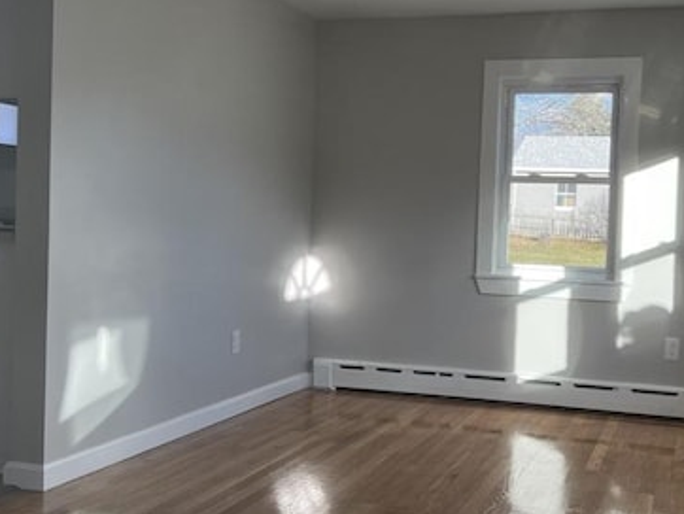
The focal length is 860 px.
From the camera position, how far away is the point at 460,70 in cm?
519

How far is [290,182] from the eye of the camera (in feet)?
17.3

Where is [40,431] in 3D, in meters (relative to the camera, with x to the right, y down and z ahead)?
(-1.13, 0.66, 3.39)

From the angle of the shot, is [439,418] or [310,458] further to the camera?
[439,418]

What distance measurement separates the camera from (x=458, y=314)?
524cm

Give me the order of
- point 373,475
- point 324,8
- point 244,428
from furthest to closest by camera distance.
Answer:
1. point 324,8
2. point 244,428
3. point 373,475

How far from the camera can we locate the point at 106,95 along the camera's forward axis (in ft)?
11.9

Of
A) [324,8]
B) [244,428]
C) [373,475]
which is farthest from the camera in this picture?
[324,8]

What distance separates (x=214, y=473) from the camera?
143 inches

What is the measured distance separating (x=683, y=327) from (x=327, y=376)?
2191 millimetres

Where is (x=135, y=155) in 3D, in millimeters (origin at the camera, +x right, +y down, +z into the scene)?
(-881, -435, 3807)

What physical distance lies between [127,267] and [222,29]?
4.55ft

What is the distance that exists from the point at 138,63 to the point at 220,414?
1.82 m

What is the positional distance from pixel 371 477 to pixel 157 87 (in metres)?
1.95

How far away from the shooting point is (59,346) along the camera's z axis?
11.3 feet

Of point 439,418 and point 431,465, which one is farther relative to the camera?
point 439,418

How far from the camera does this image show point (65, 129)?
11.1 ft

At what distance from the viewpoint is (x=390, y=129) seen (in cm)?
538

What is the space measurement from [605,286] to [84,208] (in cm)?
288

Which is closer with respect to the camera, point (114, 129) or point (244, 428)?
point (114, 129)

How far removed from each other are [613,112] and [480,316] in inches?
56.9

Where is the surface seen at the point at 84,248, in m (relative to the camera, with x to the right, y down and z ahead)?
(-1.01, -0.03, 3.53)

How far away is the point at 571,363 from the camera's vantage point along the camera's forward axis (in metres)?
4.96
